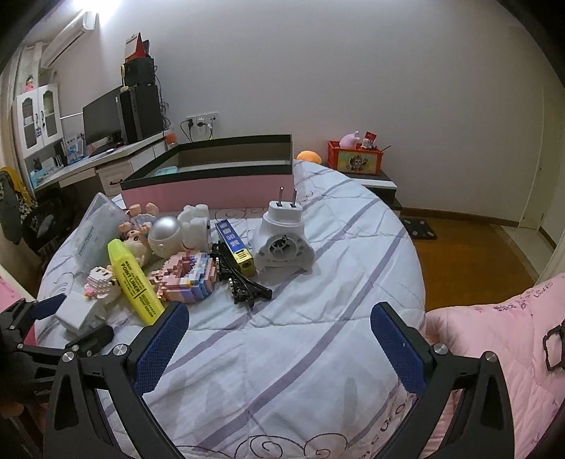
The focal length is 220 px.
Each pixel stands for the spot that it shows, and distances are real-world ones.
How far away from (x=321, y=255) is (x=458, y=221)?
2156 millimetres

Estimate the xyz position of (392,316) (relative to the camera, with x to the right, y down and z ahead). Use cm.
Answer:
(5.3, 3.4, 8.7)

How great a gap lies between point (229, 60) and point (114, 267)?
1462 mm

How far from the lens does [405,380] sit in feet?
0.21

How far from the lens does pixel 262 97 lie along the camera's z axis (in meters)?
1.17

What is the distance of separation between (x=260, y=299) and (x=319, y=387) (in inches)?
3.30

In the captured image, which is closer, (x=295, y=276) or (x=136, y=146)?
(x=295, y=276)

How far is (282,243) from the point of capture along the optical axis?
188 millimetres

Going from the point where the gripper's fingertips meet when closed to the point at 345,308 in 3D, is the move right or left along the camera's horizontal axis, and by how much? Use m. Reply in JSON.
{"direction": "right", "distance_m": 0.051}

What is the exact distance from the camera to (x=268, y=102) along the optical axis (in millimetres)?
1187

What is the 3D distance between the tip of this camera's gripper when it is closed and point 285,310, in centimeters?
3.4

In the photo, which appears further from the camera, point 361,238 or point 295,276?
point 361,238

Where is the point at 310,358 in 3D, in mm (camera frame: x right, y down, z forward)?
(21, 75, 125)

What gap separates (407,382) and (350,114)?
4.941 ft

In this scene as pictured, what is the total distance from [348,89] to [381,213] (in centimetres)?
128.9

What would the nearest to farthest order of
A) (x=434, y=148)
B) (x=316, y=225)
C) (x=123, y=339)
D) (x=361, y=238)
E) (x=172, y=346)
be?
(x=172, y=346)
(x=123, y=339)
(x=361, y=238)
(x=316, y=225)
(x=434, y=148)

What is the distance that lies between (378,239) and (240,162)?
34.5cm

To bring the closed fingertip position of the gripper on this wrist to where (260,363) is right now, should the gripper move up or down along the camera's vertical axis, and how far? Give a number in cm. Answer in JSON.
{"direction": "down", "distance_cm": 4.1}

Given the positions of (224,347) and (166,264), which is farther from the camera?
(166,264)

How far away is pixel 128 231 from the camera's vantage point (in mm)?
206

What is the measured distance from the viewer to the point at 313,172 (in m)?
0.39

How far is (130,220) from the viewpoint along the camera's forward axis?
212 millimetres

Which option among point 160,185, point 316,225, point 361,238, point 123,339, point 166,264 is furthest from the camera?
point 160,185

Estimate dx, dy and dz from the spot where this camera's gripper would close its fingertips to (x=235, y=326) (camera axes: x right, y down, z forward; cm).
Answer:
(-3.3, 2.6, 2.0)

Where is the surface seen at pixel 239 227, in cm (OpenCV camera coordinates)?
(-4.5, -1.8, 25.6)

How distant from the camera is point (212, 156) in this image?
460 mm

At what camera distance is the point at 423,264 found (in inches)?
45.04
